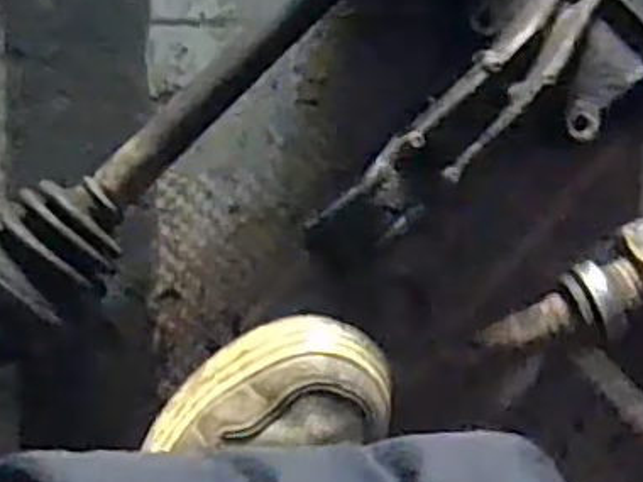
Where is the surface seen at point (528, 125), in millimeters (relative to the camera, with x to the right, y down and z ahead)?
(128, -71, 578)

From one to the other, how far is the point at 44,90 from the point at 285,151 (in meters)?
0.144

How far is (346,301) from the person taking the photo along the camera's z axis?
1.885 feet

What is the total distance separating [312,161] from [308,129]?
2.0 cm

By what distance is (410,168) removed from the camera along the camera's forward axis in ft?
1.636

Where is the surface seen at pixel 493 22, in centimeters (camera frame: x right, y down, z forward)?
(10.0, -12.7, 54.2)

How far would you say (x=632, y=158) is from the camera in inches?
23.18

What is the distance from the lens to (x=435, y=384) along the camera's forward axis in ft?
1.820

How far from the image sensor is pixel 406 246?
0.578m

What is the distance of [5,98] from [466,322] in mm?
304

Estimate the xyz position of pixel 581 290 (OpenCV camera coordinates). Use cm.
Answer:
(15.2, 2.8, 55.2)

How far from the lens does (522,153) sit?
58.0 cm

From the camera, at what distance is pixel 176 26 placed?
0.561m

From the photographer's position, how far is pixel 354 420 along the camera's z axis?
1.612ft

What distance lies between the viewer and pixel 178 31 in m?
0.562
